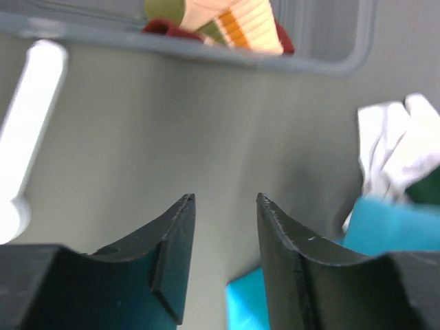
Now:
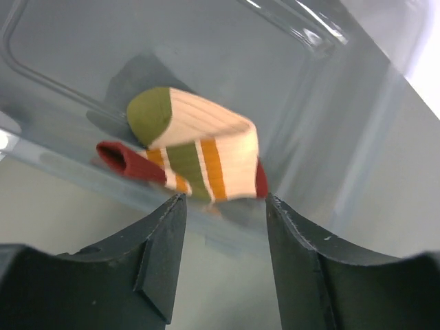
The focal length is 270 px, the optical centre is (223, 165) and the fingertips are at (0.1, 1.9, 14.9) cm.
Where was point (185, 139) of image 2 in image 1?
[204, 19]
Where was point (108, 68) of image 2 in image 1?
out of view
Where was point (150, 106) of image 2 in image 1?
[164, 0]
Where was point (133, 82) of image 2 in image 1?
out of view
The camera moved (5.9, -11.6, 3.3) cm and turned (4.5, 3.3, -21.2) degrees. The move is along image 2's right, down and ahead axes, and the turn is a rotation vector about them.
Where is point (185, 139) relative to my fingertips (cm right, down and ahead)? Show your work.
In image 1: (204, 19)
Lens distortion: small
Without the rotation = (204, 19) rotated by (-4.5, -3.3, 21.2) degrees = (238, 45)
Shift in y = 45 - 139 = -94 px
Pixels from centre = 45 - 165 = -120 px
Depth = (focal length * move down - pixels from centre * move ahead) / shift = (270 * (-11.6) - (-120) * 3.3) / (-94) = (-3132 - (-396)) / (-94) = -2736 / (-94) = 29.1 cm
Right of the camera = (x - centre x) * depth / focal length = (185 - 223) * 29.1 / 270 = -4.1 cm
Down from the camera = (y - centre y) * depth / focal length = (139 - 165) * 29.1 / 270 = -2.8 cm
Offset = (right, down, depth) - fingertips = (-4.1, -2.8, 29.1) - (0.1, 1.9, 14.9) = (-4.2, -4.7, 14.2) cm
Would the fingertips close on that exact spot? no
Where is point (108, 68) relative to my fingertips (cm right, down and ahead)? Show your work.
In image 1: out of view, so can't triangulate
Depth: about 27.6 cm
Right of the camera: about -11.9 cm
Down from the camera: about -10.1 cm
Offset = (right, down, depth) - fingertips = (-11.9, -10.1, 27.6) - (0.1, 1.9, 14.9) = (-12.0, -12.0, 12.7) cm
Would the fingertips close on that exact spot? no
